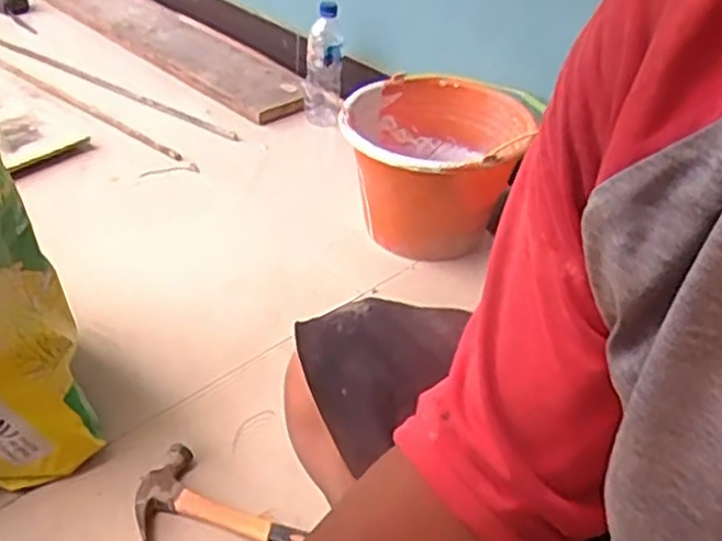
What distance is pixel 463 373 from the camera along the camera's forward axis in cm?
39.3

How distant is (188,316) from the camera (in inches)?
42.03

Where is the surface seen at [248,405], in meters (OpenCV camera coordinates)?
(-0.133, 0.161, 0.909)

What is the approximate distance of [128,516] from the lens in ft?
2.582

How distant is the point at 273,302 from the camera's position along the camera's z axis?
1103 millimetres

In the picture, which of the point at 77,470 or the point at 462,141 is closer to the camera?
the point at 77,470

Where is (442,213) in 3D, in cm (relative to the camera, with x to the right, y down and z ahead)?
(11.8, -8.2, 112.2)

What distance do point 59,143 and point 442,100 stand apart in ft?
2.122

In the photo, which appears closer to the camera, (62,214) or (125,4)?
(62,214)

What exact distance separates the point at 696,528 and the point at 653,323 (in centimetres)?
6.8

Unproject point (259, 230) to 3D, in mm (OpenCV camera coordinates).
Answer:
(-159, -62, 1209)

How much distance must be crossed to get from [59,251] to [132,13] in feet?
2.576

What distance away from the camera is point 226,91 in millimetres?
1491

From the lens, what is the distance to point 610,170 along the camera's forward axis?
0.251 metres

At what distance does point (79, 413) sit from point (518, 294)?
2.024 feet

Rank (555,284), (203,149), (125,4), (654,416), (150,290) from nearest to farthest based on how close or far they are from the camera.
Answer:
1. (654,416)
2. (555,284)
3. (150,290)
4. (203,149)
5. (125,4)

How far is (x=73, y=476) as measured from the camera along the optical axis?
31.91 inches

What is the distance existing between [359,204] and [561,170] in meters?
0.954

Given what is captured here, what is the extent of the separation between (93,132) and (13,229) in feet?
2.091

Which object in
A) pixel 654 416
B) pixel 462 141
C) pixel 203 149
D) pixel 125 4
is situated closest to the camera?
pixel 654 416

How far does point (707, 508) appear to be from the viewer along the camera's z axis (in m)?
0.245

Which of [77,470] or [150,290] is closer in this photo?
[77,470]

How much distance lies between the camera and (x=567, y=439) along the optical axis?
33.4 cm
